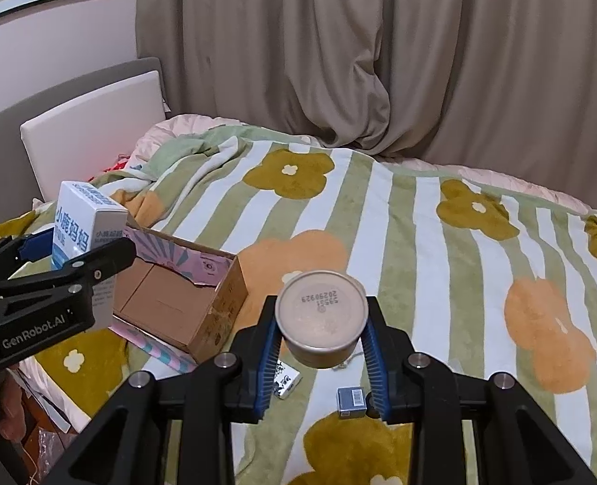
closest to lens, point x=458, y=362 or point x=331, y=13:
point x=458, y=362
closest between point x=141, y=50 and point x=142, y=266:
point x=142, y=266
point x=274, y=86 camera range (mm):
1028
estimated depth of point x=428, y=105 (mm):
794
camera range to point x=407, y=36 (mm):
690
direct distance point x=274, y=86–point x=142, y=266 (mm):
856
